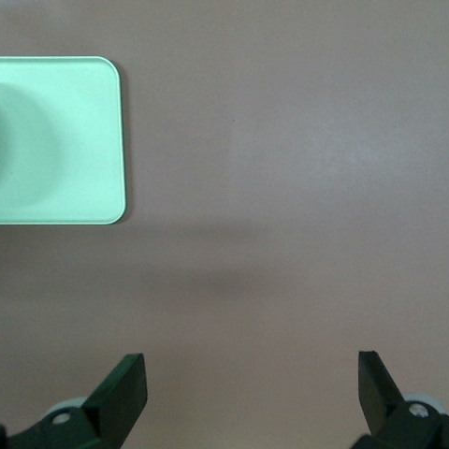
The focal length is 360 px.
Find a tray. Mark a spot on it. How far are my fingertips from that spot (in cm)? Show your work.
Where the fingertips would meet: pixel (252, 357), depth ≈ 16.4 cm
Tray: pixel (50, 161), depth ≈ 58.8 cm
Ahead = object depth - fingertip depth = 58.8 - 16.4 = 42.4 cm
Right of the fingertips ≈ -35.9 cm
Down from the fingertips ≈ -16.6 cm
Total distance = sqrt(ahead^2 + right^2 + down^2) = sqrt(42.4^2 + (-35.9)^2 + (-16.6)^2) = 58.0 cm
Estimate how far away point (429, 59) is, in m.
0.563
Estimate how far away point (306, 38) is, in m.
0.563
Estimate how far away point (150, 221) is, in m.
0.602
